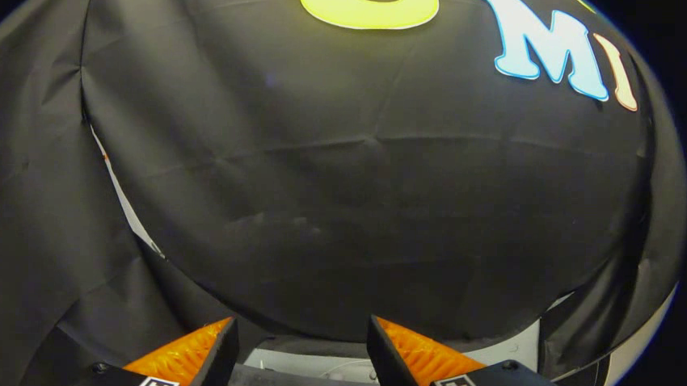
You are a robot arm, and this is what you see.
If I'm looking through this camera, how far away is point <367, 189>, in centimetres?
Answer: 59.8 centimetres
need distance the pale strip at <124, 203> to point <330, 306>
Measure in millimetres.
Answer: 718 millimetres
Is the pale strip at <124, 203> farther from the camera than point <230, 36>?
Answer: Yes
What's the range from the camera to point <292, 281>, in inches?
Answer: 28.8 inches
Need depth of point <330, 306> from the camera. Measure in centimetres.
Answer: 80.5 centimetres
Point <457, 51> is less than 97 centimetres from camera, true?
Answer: Yes
